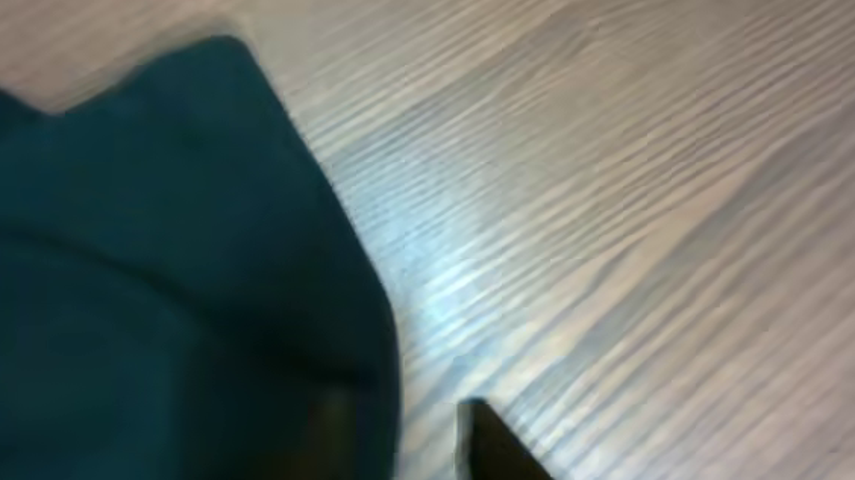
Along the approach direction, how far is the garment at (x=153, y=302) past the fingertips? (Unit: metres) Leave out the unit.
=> 0.087
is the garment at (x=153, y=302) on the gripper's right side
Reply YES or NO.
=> NO.
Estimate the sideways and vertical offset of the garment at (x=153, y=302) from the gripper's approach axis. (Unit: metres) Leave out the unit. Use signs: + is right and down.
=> -0.096, 0.031
